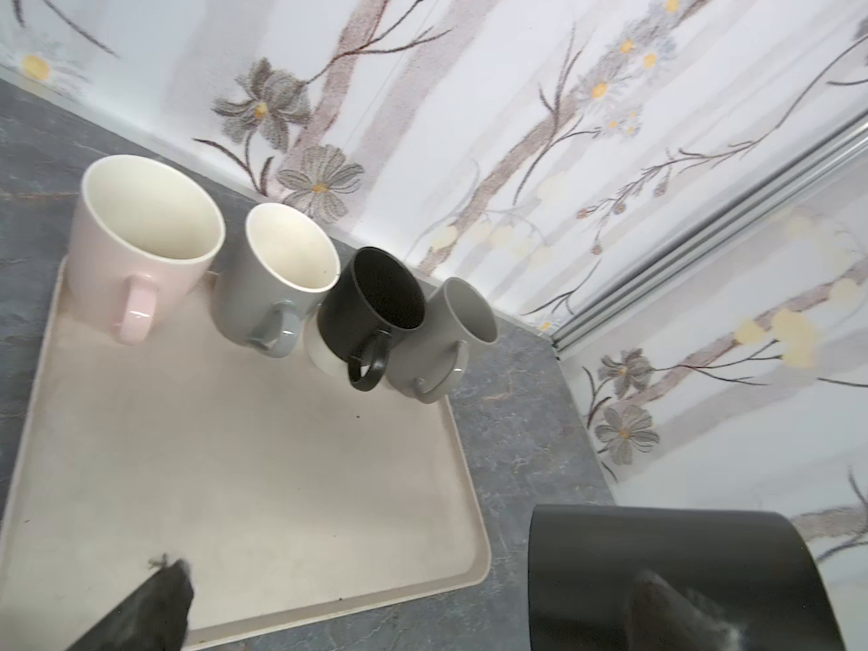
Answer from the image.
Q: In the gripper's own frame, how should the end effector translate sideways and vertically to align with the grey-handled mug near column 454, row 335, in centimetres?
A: right: 5.0 centimetres; down: 10.1 centimetres
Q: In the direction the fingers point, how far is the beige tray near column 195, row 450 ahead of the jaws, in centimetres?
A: ~18.1 centimetres
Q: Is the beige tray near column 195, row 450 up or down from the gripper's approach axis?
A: down
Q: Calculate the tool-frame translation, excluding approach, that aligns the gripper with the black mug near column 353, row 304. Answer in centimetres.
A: left: 4.0 centimetres; down: 5.6 centimetres
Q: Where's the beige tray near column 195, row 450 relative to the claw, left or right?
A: left
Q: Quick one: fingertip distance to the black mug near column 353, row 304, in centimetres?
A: ~28.8 centimetres
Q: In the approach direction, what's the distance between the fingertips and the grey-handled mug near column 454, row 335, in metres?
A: ~0.315 metres
